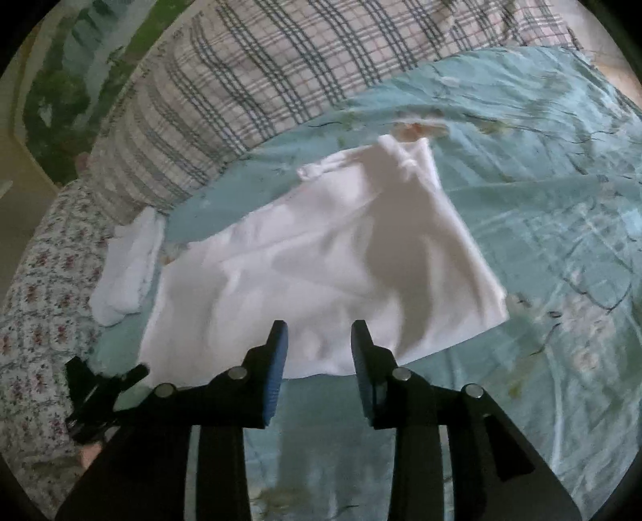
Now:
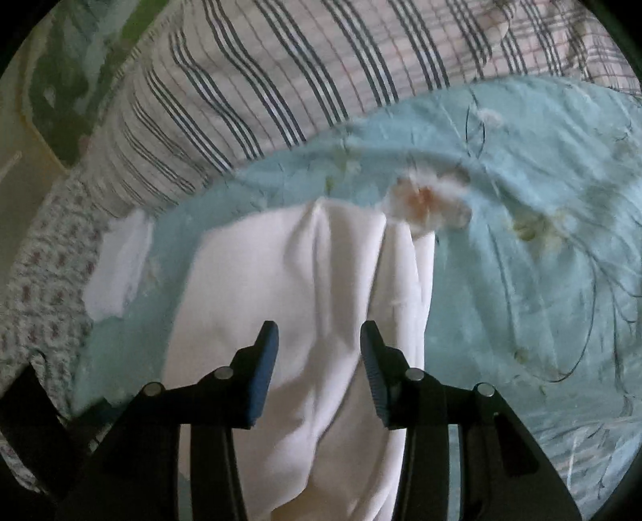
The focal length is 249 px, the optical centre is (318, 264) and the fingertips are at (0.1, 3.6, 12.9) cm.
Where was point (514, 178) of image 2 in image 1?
[473, 107]
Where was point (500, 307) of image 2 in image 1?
[485, 162]
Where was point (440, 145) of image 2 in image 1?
[418, 101]
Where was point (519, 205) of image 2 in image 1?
[479, 119]
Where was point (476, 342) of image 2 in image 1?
[477, 183]
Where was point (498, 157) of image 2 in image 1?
[459, 100]
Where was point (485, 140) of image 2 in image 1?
[448, 94]
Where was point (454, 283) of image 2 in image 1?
[450, 160]
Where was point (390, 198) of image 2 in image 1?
[390, 135]
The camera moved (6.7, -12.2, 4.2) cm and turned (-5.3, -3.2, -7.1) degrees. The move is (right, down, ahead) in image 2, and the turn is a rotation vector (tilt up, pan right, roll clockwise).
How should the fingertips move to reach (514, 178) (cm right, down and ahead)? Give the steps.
In image 1: (473, 107)
Lens distortion: too large to triangulate
Estimated depth ≈ 15.6 cm
Right of the camera ≈ 17.1 cm
Down from the camera ≈ -7.5 cm
Offset = (right, down, depth) − fingertips = (17.1, -7.5, 15.6) − (0.1, 3.6, 12.9) = (17.0, -11.1, 2.7) cm
Between the fingers? no
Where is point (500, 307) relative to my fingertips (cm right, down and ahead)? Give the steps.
In image 1: (485, 162)
Lens distortion: too large to triangulate
Estimated depth ≈ 12.6 cm
Right of the camera ≈ 11.7 cm
Down from the camera ≈ 2.8 cm
Offset = (right, down, depth) − fingertips = (11.7, 2.8, 12.6) − (0.1, 3.6, 12.9) = (11.6, -0.8, -0.3) cm
Between the fingers? no
